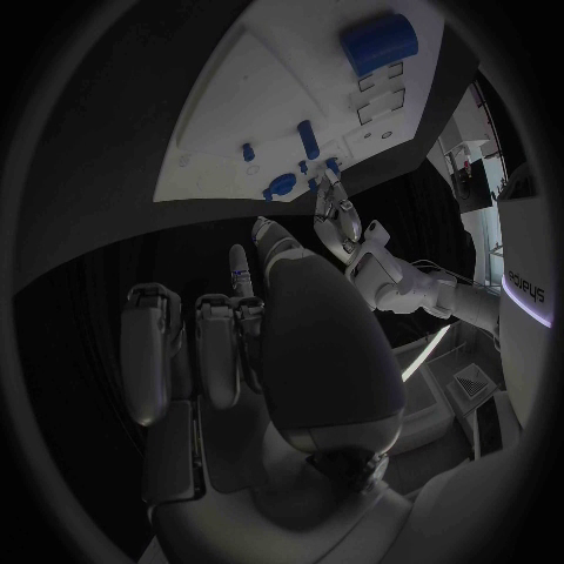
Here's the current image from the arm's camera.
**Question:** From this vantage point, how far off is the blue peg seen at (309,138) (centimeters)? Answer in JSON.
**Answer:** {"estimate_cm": 15.5}

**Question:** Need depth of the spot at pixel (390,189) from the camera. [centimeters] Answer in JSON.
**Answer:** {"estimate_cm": 97.7}

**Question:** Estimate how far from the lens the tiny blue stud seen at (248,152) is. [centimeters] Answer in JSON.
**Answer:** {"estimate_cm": 16.1}

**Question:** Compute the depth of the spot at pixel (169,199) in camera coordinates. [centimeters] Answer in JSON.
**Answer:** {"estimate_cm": 20.8}

